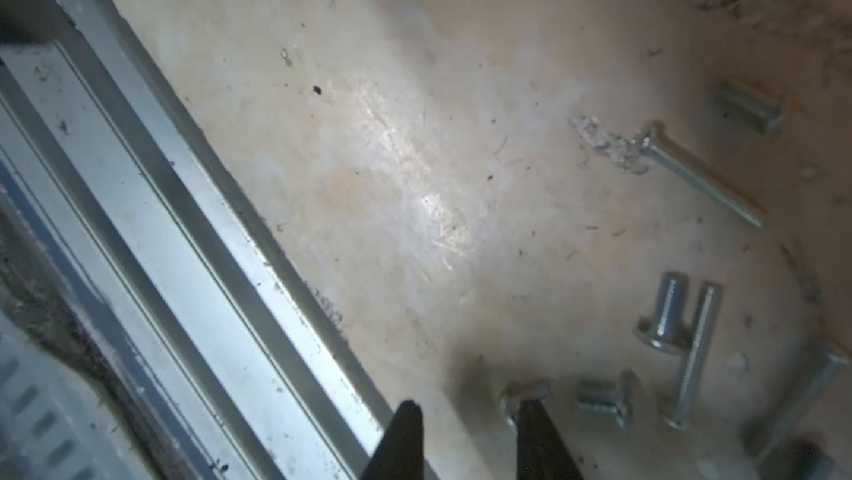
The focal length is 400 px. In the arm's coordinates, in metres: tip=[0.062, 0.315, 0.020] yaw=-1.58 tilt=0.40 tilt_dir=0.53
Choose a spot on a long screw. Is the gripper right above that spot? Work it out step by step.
Long screw: pixel (676, 413)
Where the gripper would land: (461, 388)
Gap right in the picture ≈ 0.054 m
Gap up in the picture ≈ 0.000 m
Picture right, in the arm's axes = (cos(yaw), sin(yaw)) = (cos(-1.58), sin(-1.58)) = (-0.009, -1.000)
Picture up, in the arm's axes = (-sin(yaw), cos(yaw)) = (1.000, -0.009)
Move = gap right × picture right + gap up × picture up = 0.054 × (-0.009, -1.000) + 0.000 × (1.000, -0.009) = (0.000, -0.054) m
Target = tip + move = (0.062, 0.315) + (0.000, -0.054) = (0.062, 0.261) m
Distance to move = √(0.000² + (-0.054)²) = 0.054 m
Lined up (within 0.02 m)? 0.054 ≥ 0.02, so no
